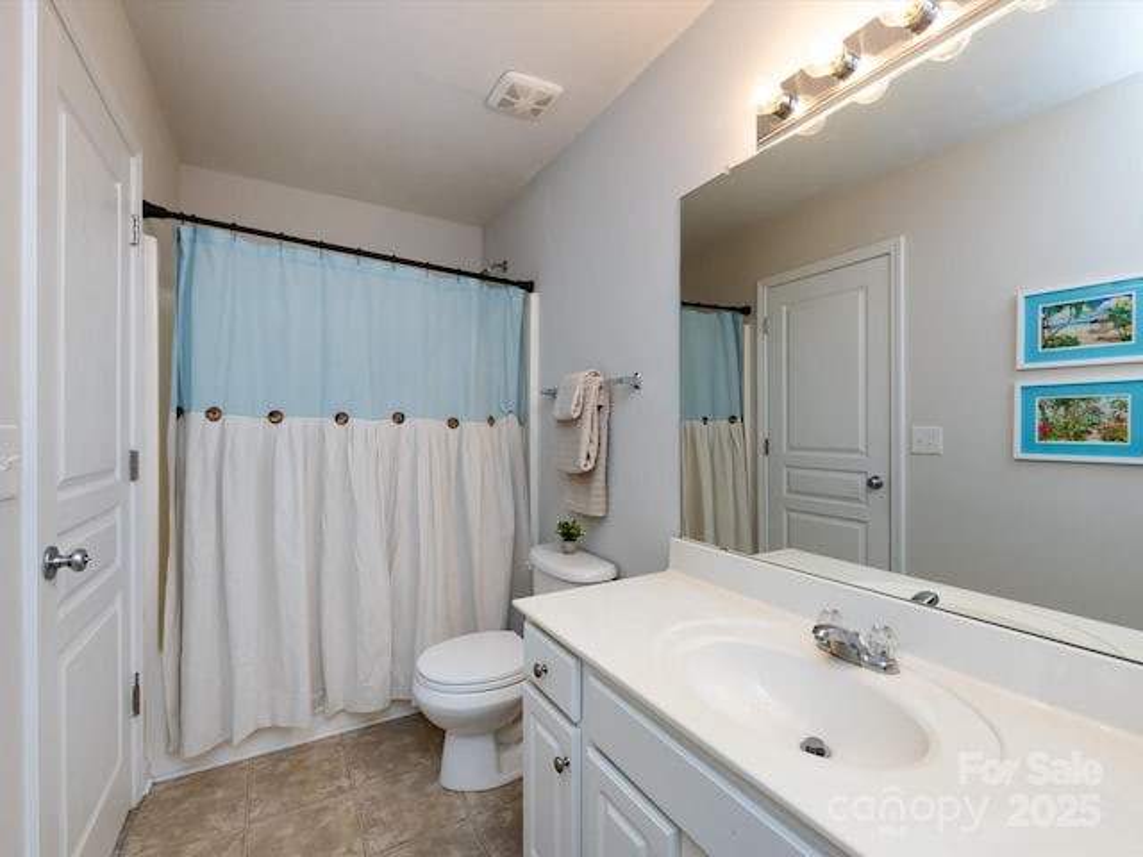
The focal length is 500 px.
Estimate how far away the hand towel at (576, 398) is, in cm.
181.2
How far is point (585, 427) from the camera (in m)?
1.79
